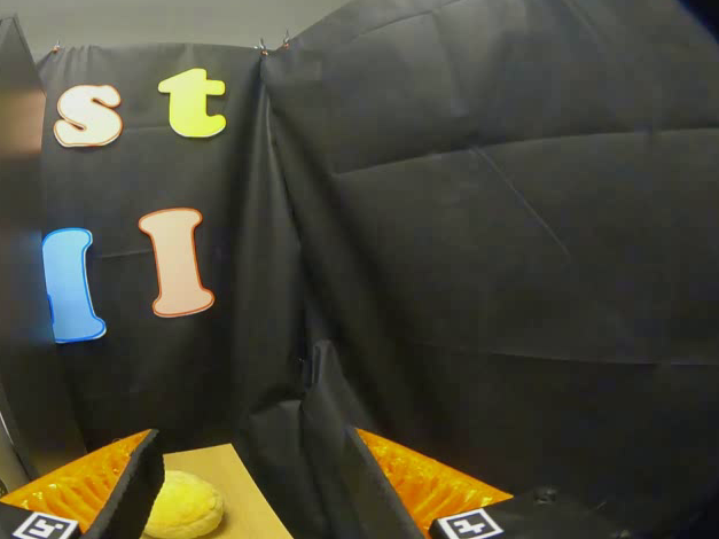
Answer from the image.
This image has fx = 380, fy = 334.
the point at <486, 62> or the point at <228, 38> farther away - The point at <228, 38>
the point at <206, 10> camera range - 951 mm
farther one between the point at <505, 146> and the point at <251, 333> - The point at <251, 333>
the point at <116, 257> depth estimate - 748 mm
3D dist the point at <228, 38> to the point at <486, 62> - 948 mm
estimated depth of the point at <392, 398> - 774 mm
the point at <505, 146> ↔ the point at <206, 10> distance - 1187 mm
Euclidean distance the point at <251, 333> to the point at <116, 257> - 427 mm
